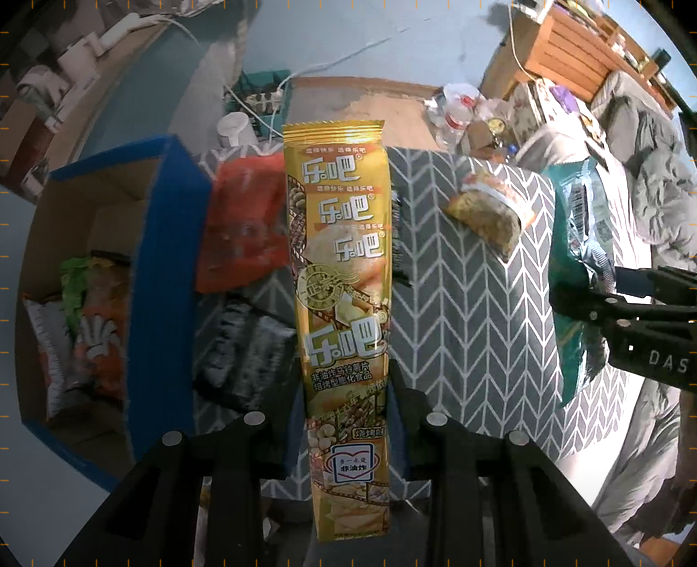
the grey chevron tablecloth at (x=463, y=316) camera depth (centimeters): 26.2
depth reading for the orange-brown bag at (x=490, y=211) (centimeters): 24.5
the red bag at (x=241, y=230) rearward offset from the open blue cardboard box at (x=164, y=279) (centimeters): 4.8
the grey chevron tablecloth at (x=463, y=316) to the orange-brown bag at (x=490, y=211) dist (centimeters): 10.8
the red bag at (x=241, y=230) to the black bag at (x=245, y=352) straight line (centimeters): 10.6
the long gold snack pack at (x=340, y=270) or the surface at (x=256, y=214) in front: long gold snack pack at (x=340, y=270)
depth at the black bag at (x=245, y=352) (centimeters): 21.8
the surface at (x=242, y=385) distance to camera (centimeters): 21.6
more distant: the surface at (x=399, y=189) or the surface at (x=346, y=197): surface at (x=399, y=189)
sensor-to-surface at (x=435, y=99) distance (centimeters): 114.6
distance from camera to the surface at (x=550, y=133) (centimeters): 67.2
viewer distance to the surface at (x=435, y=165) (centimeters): 29.2
